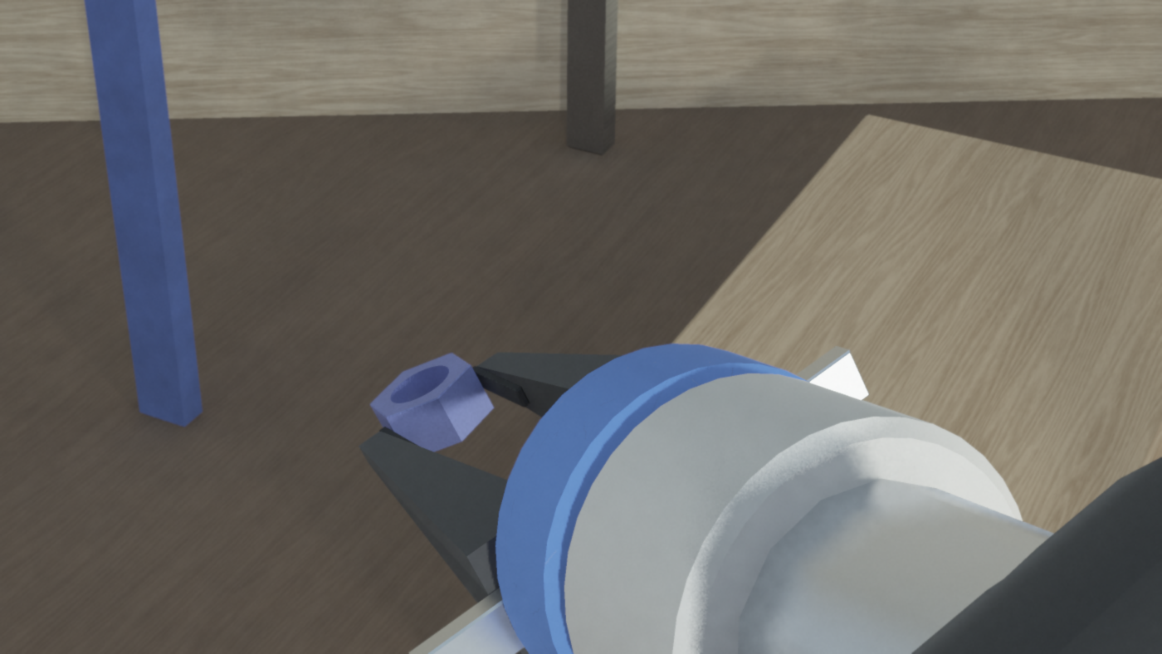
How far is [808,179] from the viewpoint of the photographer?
2.549 m

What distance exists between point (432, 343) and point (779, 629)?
1.909 metres

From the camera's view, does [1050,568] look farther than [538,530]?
No

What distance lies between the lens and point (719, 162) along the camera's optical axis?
2.587m

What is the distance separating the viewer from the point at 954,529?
0.996ft

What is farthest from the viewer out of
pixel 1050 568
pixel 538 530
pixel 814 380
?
pixel 814 380

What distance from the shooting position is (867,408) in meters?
0.339

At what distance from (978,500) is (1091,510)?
0.048 meters

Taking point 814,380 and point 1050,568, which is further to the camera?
point 814,380

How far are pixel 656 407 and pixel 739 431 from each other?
0.100 feet

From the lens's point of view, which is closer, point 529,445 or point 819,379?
point 529,445

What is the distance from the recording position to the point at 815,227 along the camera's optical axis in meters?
1.584

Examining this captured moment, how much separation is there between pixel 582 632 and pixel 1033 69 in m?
2.495

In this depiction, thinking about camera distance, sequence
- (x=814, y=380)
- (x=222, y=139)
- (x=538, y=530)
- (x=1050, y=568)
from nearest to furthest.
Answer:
1. (x=1050, y=568)
2. (x=538, y=530)
3. (x=814, y=380)
4. (x=222, y=139)

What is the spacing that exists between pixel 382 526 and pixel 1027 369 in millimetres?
751

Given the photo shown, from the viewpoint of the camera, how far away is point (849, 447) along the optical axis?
1.070 ft

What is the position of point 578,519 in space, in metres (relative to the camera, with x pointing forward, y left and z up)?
(0.354, 0.000, -0.035)

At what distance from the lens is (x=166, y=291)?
6.475 ft

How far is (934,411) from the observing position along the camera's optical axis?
1368mm

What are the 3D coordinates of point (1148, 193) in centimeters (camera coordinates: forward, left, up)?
(163.9, -47.5, 11.2)

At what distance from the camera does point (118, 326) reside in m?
2.233

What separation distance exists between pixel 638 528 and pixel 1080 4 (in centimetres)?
248.5

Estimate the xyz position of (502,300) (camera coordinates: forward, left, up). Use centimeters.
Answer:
(228.9, 9.2, 3.1)
